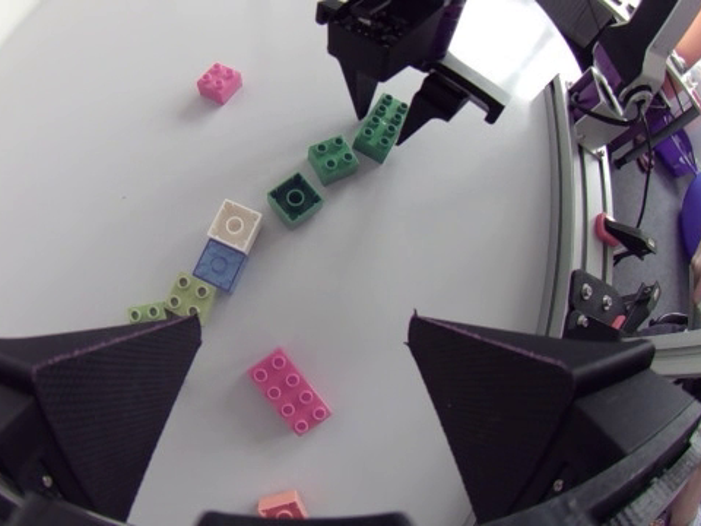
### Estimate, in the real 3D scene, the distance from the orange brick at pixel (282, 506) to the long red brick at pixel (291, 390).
10 cm.

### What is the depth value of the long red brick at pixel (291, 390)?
22 cm.

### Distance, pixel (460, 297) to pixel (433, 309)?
3 cm.

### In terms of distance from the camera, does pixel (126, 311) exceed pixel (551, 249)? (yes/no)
No.

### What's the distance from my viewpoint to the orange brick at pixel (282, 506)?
20 cm.

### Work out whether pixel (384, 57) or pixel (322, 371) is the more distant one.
Pixel (322, 371).

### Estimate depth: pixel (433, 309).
27 cm.

